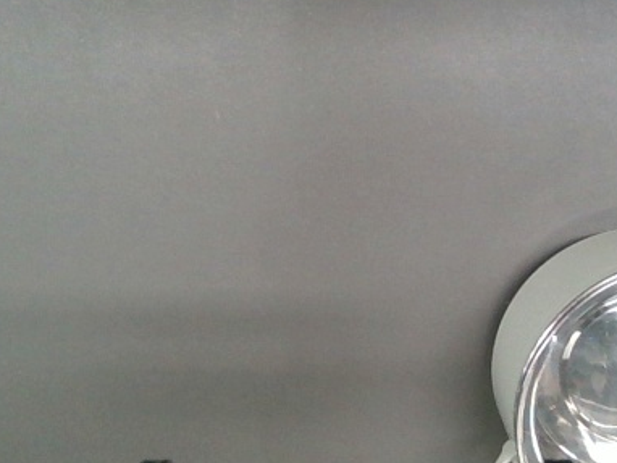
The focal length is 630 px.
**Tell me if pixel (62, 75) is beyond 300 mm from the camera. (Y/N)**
Y

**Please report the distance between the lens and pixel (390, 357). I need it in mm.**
575 mm

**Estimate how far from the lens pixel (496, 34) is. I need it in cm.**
51.9 cm

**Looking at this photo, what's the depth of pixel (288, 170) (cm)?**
56.3 cm

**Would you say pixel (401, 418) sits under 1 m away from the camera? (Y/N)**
Y

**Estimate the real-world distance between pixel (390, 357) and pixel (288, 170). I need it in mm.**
195 mm

